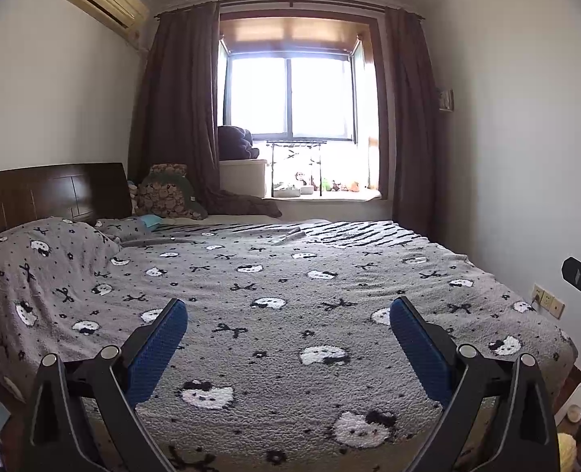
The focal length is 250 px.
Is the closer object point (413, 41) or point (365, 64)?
point (413, 41)

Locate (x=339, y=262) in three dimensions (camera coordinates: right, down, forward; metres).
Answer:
(0.182, 0.100, 0.917)

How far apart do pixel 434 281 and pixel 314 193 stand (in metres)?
1.689

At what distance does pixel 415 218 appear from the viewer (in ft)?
5.993

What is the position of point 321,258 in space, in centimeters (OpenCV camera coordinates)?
(12.1, 8.6, 96.1)

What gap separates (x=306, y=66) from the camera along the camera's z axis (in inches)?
91.35

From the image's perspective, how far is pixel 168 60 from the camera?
1.502 meters

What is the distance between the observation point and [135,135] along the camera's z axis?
1649 millimetres

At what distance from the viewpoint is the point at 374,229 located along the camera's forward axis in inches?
55.39

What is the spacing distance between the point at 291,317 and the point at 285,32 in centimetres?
277.7

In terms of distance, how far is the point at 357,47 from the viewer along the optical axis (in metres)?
2.037

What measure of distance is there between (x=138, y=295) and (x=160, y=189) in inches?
48.62

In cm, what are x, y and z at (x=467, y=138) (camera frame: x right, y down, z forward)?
(136.9, -74.2, 145.7)

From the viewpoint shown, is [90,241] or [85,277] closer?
[85,277]

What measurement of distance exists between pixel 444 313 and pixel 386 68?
206.0cm

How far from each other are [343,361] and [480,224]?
5.372 feet

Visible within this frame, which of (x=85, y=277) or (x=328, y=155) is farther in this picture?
(x=328, y=155)

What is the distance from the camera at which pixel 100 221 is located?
114.8 centimetres

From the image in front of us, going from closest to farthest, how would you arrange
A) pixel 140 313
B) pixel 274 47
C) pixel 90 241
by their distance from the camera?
pixel 140 313
pixel 90 241
pixel 274 47

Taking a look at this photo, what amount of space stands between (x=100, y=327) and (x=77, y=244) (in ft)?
1.470

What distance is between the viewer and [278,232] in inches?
53.13

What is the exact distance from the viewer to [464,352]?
2.60 inches

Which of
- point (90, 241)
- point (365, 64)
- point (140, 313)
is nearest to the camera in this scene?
point (140, 313)
